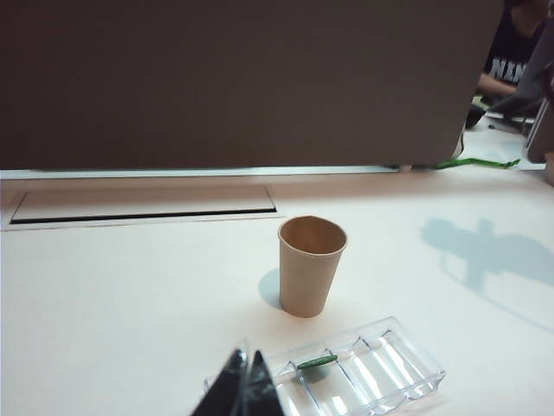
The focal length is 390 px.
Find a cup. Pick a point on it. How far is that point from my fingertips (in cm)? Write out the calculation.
Where the fingertips would meet: at (245, 366), depth ≈ 9.5 cm
Cup: at (312, 263), depth ≈ 38.1 cm
Ahead = object depth − fingertip depth = 38.1 − 9.5 = 28.6 cm
Right of the fingertips ≈ 3.6 cm
Down from the fingertips ≈ 1.5 cm
Distance = √(ahead² + right² + down²) = √(28.6² + 3.6² + 1.5²) = 28.9 cm
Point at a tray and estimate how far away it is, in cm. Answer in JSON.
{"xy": [363, 373], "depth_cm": 37.1}
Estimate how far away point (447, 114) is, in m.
0.77
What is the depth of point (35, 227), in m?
0.52
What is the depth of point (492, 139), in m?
1.12
